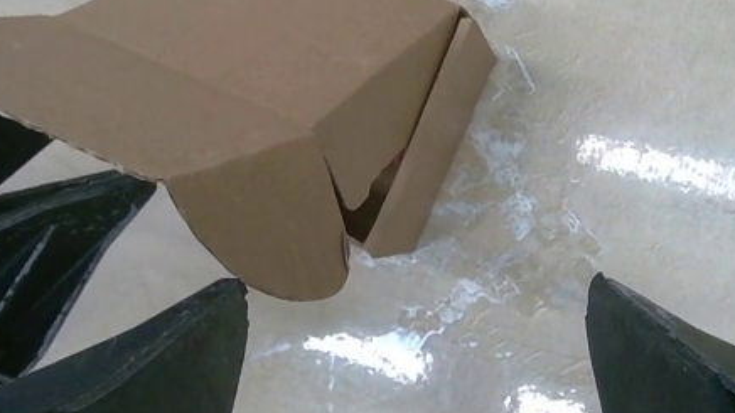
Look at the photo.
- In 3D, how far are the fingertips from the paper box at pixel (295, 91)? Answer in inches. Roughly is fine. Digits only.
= 3
